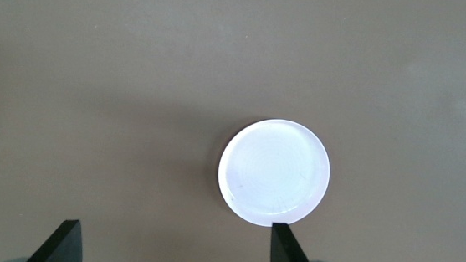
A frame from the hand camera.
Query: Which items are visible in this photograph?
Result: A white round plate-like object, a plain greyish-brown surface and two dark gripper fingers are visible.
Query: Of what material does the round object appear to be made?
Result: It appears to be made of smooth plastic or ceramic, although the exact material is uncertain.
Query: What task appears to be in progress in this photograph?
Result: The gripper appears to be positioned at the rim of a white round object, possibly to pick it up or release it.
Query: how far from the spot located at (x=273, y=173) are the gripper tips right now
Result: approximately 41.0 cm
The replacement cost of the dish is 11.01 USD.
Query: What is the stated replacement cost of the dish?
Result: 11.01 USD
